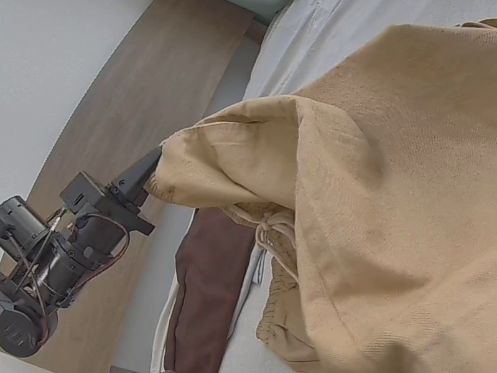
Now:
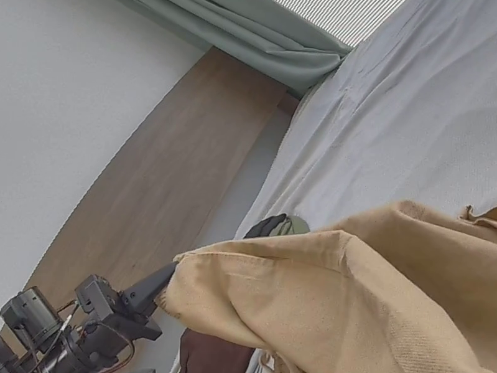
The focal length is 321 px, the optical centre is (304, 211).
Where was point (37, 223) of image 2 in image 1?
[12, 175]
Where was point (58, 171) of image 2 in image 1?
[27, 120]
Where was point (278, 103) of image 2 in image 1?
[246, 30]
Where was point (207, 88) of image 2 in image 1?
[171, 20]
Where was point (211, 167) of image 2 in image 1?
[183, 97]
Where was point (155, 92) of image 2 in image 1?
[118, 29]
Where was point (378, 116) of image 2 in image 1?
[355, 14]
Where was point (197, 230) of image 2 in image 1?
hidden
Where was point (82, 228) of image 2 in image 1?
[59, 173]
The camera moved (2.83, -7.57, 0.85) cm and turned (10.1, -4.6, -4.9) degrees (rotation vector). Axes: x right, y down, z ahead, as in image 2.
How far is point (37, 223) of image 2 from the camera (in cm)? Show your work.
Same point in image 1: (12, 175)
Lens distortion: too large to triangulate
Depth ≈ 82.1 cm
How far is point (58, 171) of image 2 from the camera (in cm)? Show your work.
Same point in image 1: (27, 120)
Lens distortion: too large to triangulate
Depth ≈ 90.3 cm
